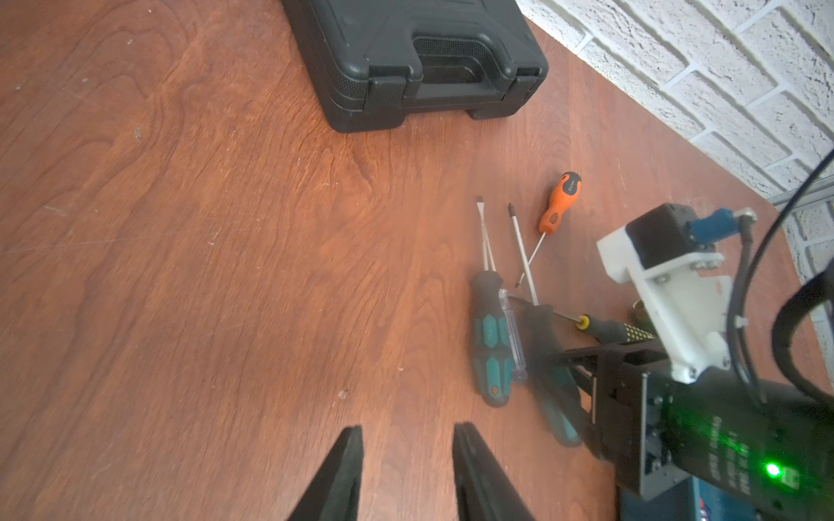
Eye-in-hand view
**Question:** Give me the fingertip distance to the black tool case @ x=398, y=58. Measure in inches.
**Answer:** 9.2 inches.

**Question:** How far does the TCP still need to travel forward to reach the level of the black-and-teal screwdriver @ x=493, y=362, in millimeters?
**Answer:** 105 millimeters.

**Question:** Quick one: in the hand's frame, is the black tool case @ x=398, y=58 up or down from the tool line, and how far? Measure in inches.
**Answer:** Up 4.7 inches.

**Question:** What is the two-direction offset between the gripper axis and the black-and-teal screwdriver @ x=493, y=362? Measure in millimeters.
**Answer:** Right 63 millimeters, down 74 millimeters.

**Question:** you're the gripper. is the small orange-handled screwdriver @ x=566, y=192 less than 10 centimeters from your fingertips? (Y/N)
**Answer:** N.

